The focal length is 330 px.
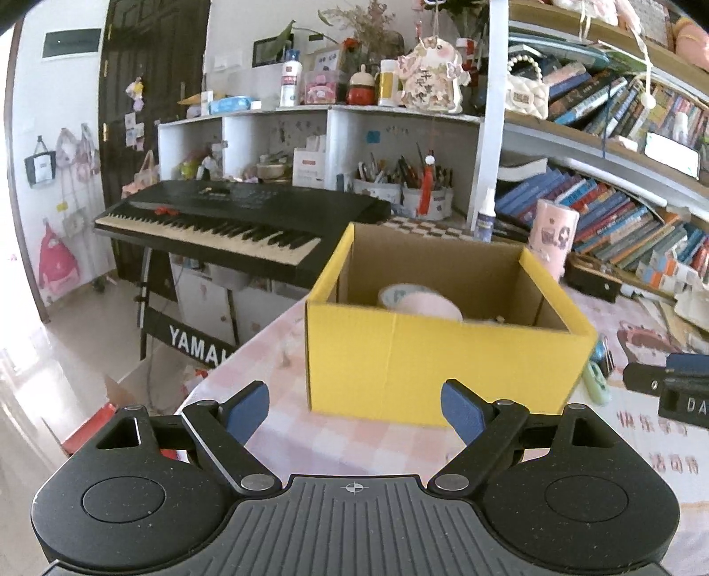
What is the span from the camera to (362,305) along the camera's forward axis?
0.465m

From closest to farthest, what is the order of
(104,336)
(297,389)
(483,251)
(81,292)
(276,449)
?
(276,449) → (297,389) → (483,251) → (104,336) → (81,292)

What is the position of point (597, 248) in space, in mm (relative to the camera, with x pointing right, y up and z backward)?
(593, 139, -650)

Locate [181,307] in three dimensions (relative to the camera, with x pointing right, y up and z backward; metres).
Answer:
(-0.808, -0.011, -1.372)

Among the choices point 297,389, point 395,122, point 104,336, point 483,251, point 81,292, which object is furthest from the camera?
point 81,292

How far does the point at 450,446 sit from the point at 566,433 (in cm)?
21.5

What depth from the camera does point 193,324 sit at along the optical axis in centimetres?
137.9

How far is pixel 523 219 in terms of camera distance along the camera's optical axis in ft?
2.280

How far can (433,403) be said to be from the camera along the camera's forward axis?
0.867 feet

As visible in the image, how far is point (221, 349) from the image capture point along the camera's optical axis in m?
0.941

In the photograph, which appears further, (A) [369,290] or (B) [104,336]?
(B) [104,336]

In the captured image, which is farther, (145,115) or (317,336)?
(145,115)

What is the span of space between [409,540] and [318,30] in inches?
49.30

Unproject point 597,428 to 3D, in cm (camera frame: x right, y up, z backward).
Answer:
(6.8, -3.5, -7.0)

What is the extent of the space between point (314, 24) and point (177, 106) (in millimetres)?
791

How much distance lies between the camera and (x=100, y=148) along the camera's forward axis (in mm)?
1550

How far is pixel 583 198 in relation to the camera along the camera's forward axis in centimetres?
61.6

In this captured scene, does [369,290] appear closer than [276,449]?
No

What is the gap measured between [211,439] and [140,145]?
1.993 m

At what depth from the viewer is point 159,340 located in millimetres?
1051

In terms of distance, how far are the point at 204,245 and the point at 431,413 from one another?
0.561 m

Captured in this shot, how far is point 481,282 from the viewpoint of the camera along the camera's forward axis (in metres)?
0.422

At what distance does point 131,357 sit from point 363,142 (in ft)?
4.650
